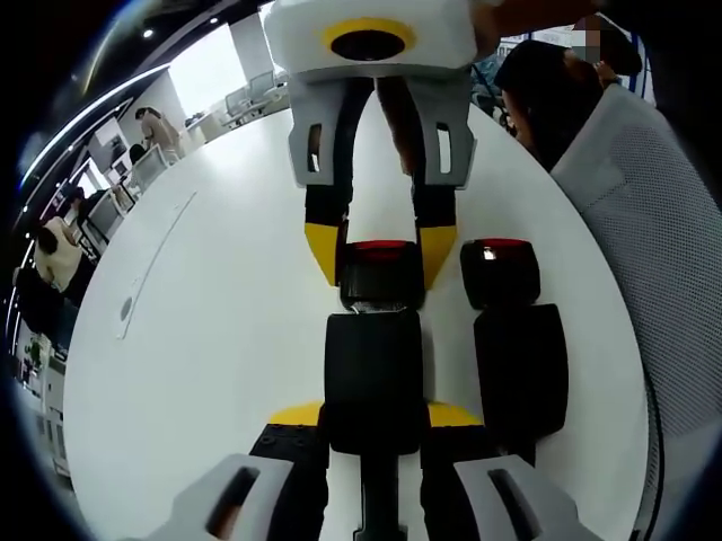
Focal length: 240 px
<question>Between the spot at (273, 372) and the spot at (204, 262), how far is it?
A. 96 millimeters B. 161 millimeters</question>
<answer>B</answer>
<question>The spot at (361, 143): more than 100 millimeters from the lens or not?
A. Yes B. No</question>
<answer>A</answer>
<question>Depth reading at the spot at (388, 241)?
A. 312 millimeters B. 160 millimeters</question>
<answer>B</answer>
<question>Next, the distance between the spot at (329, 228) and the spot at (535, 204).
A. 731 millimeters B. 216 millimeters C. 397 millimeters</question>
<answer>B</answer>
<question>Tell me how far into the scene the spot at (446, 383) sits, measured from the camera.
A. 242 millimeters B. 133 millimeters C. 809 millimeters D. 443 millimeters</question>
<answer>B</answer>
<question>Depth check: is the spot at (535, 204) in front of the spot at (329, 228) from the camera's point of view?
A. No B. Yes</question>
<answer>A</answer>
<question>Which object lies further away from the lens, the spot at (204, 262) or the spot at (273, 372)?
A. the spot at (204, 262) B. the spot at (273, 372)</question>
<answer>A</answer>
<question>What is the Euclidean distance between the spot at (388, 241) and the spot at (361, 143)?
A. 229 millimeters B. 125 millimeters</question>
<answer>A</answer>
